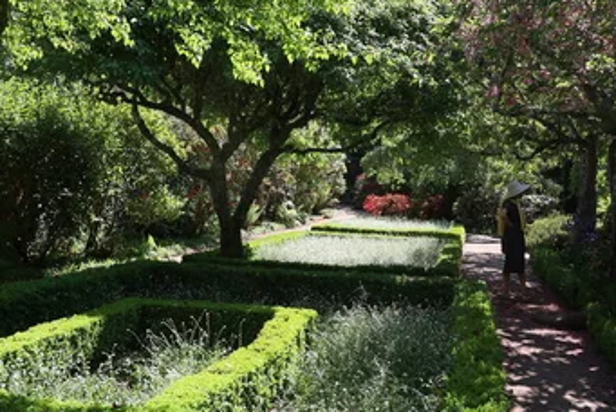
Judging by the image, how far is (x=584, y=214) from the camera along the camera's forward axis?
13728 millimetres

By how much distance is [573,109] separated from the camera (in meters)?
12.0

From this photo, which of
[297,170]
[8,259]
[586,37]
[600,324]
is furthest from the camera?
[297,170]

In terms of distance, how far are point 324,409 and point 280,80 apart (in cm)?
767

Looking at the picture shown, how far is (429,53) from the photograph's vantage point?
10.6 meters

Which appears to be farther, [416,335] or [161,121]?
[161,121]

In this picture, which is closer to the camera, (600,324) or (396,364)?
(396,364)

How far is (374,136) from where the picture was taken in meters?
12.1

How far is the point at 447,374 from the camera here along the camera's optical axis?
513 centimetres

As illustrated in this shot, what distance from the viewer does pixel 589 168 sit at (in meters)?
13.9

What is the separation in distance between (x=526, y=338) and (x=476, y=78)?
17.9ft

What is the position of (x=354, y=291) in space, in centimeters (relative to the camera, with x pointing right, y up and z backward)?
(69, -126, -889)

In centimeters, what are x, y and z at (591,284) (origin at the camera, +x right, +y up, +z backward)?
(453, -125, -960)

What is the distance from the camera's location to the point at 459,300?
7.64 m

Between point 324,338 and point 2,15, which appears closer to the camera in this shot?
point 2,15

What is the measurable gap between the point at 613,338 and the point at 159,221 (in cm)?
1181

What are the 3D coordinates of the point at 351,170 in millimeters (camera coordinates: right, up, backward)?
(3086, 2506, -42669)

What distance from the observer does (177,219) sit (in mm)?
17286

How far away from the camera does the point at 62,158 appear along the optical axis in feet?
37.0

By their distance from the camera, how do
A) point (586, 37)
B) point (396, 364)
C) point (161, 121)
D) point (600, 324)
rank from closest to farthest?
point (396, 364) → point (600, 324) → point (586, 37) → point (161, 121)

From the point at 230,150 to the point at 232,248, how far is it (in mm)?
1925

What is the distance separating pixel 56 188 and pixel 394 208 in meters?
20.9

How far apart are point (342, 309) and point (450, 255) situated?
4.01m
